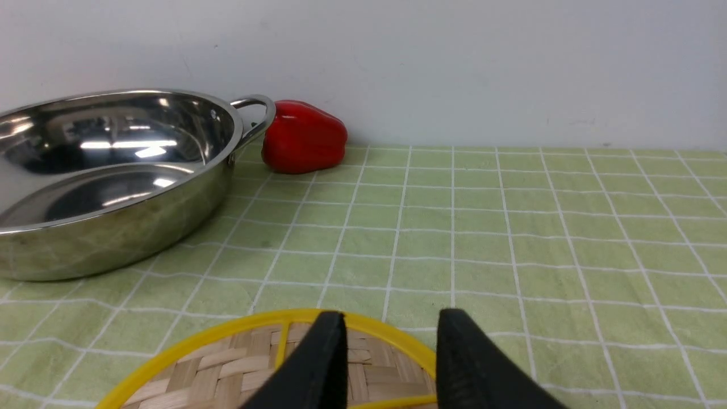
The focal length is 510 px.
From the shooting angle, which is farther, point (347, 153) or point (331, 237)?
point (347, 153)

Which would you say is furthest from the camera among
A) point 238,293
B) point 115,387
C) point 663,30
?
point 663,30

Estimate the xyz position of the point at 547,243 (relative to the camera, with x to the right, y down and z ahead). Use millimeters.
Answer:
(138, 24, 411)

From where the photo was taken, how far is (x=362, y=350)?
1.036ft

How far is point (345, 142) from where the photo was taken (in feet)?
1.81

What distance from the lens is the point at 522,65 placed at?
522 millimetres

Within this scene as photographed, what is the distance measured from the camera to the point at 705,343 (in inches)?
12.27

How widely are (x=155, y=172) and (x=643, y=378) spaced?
474 mm

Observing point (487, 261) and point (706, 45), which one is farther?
point (706, 45)

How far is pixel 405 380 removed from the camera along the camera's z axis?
291 mm

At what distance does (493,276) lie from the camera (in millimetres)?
382

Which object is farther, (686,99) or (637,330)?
(686,99)

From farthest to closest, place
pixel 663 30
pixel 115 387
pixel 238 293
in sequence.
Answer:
pixel 663 30 > pixel 238 293 > pixel 115 387

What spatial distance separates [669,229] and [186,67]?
1.655ft

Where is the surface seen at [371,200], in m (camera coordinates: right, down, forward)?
(-0.003, -0.013, 0.491)

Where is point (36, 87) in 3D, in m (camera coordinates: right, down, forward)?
(-0.401, -0.151, 0.614)

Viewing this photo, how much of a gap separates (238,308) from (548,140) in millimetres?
378

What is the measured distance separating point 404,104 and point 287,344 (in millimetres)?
329

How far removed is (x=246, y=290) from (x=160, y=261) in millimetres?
87

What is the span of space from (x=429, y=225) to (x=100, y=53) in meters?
0.42

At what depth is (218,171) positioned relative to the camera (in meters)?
0.42

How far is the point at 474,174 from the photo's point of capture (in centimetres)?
52.0

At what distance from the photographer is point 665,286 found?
1.173 ft
